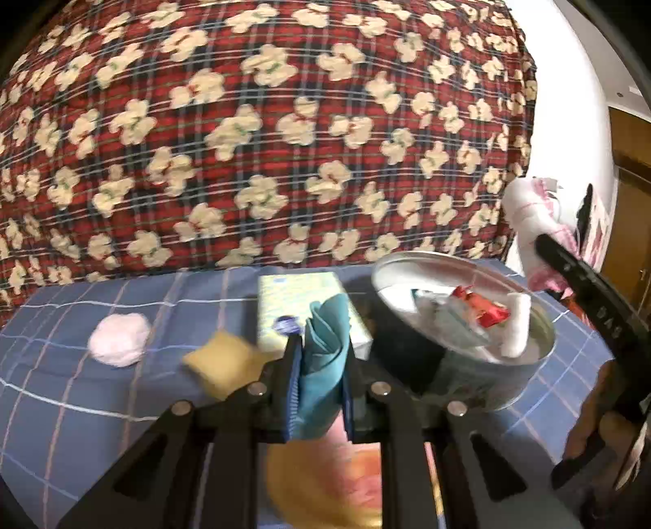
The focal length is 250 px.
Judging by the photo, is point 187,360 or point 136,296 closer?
point 187,360

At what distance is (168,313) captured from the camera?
0.282 metres

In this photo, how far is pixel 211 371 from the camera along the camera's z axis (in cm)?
15.3

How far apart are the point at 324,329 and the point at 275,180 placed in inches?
12.09

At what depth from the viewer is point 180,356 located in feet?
0.726

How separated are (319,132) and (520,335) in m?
0.394

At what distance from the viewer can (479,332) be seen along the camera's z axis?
18.9cm

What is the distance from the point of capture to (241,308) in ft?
1.025

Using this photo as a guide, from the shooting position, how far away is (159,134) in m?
0.248

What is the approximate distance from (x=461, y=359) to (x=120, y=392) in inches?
11.97

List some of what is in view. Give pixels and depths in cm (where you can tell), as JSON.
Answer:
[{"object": "amber round lid", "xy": [325, 484], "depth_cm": 9.2}, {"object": "pale tissue pack", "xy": [301, 301], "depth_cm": 24.3}, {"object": "yellow sponge", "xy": [226, 359], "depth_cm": 16.2}, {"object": "folded teal cloth", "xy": [325, 346], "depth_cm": 9.8}, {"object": "blue checked tablecloth", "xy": [81, 407]}, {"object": "round metal tin", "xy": [500, 378], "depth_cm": 15.7}]

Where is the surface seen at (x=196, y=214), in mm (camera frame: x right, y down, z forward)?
(-182, -96, 333)

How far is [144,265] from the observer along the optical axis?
13.50 inches

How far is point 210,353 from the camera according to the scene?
0.166 metres

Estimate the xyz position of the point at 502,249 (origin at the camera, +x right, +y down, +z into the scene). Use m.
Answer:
(0.541, -0.086, 0.581)

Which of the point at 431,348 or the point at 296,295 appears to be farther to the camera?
the point at 296,295

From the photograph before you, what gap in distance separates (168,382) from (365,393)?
0.202 meters

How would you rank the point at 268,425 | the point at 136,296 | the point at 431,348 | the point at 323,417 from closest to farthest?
1. the point at 268,425
2. the point at 323,417
3. the point at 431,348
4. the point at 136,296
